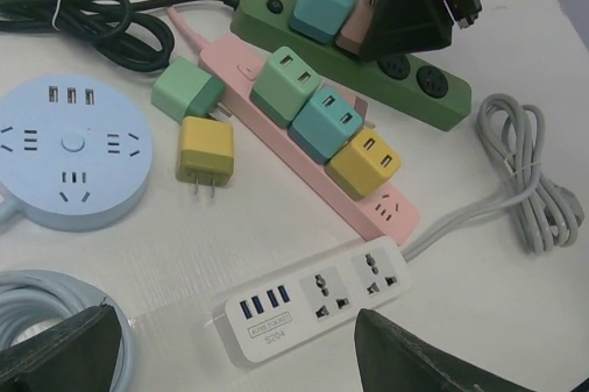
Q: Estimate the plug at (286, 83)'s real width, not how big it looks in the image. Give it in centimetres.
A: 3.9
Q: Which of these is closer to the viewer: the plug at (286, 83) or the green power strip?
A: plug
